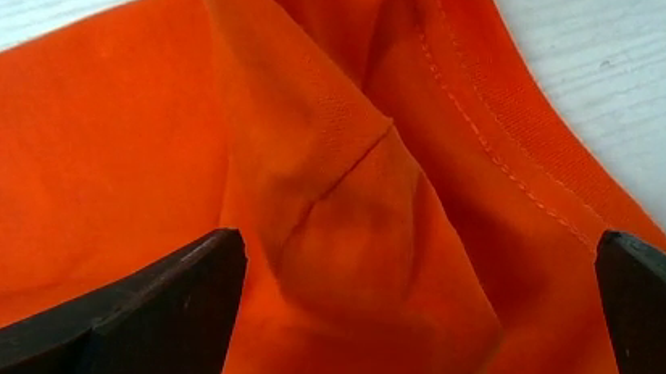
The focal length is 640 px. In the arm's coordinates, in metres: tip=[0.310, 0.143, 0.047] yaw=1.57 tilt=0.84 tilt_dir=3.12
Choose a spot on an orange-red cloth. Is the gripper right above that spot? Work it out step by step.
Orange-red cloth: at (328, 95)
Going straight down, the gripper lands at: (417, 244)
Gap right in the picture ≈ -0.019 m
Gap up in the picture ≈ 0.035 m
Picture right, in the arm's axes = (cos(yaw), sin(yaw)) = (cos(1.57), sin(1.57)) = (0.001, 1.000)
Picture up, in the arm's axes = (-sin(yaw), cos(yaw)) = (-1.000, 0.001)
Move = gap right × picture right + gap up × picture up = -0.019 × (0.001, 1.000) + 0.035 × (-1.000, 0.001) = (-0.035, -0.019) m
New position = tip + move = (0.310, 0.143) + (-0.035, -0.019) = (0.275, 0.124) m
Distance to move = √((-0.035)² + (-0.019)²) = 0.040 m
Lined up (within 0.02 m)? 0.040 ≥ 0.02, so no
